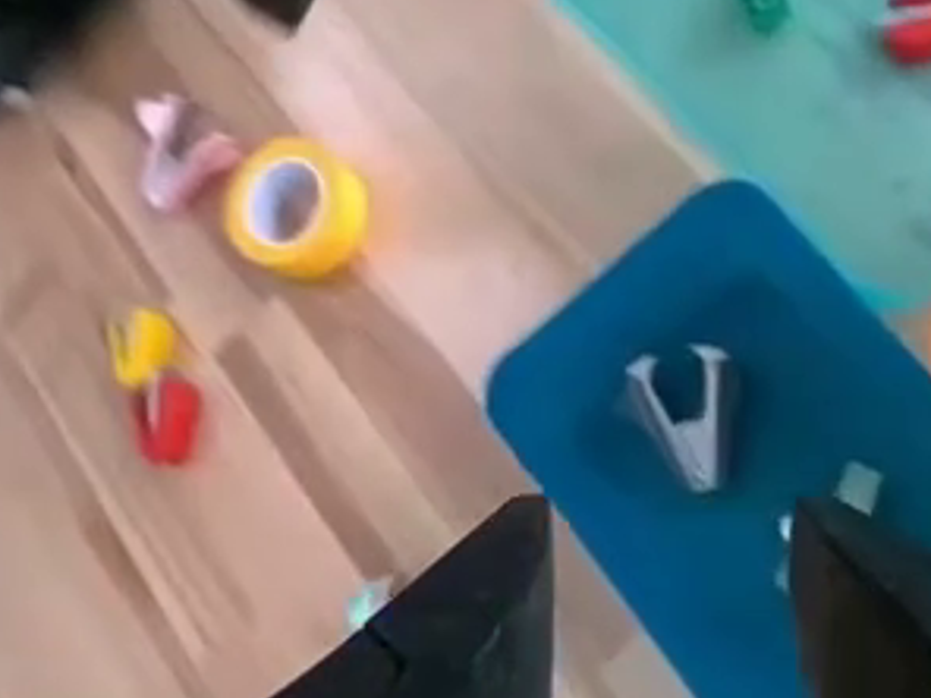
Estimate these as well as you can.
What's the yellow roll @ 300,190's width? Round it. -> approximately 7cm
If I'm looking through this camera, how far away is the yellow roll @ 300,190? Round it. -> approximately 49cm
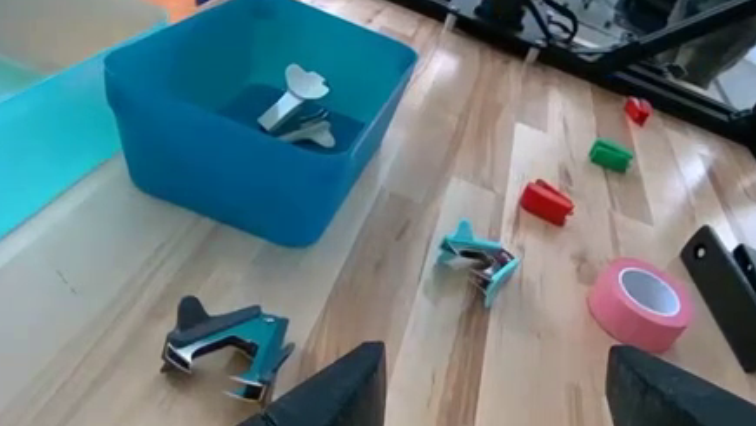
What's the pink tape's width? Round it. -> approximately 6cm
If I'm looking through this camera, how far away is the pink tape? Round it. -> approximately 34cm
